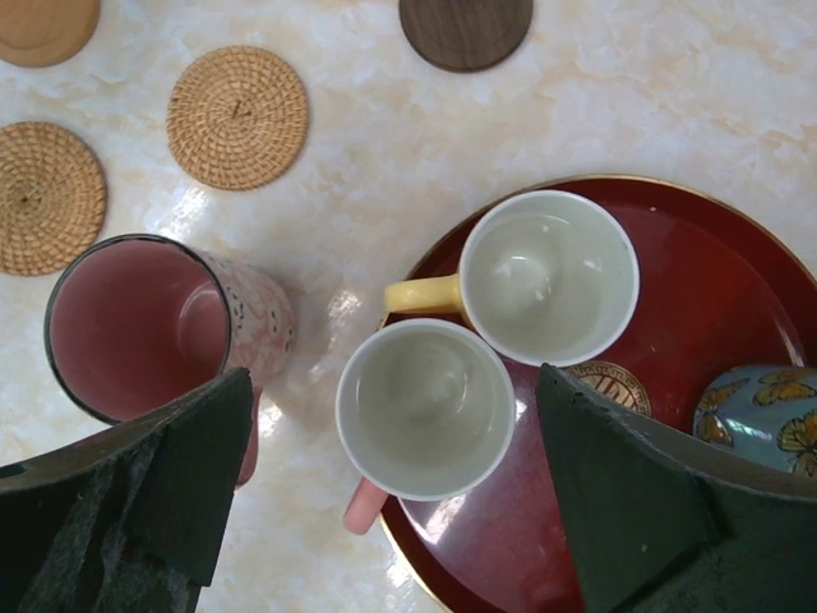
Mirror the photo across its vertical centre line. From the blue patterned cup at pixel (756,411), which way is the yellow cup at pixel (543,281) now, right or left? Return JSON.
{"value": "right"}
If the goal is to get the blue patterned cup at pixel (756,411) nearer the photo's vertical midline, should I tap its right or left side? Return JSON.
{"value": "right"}
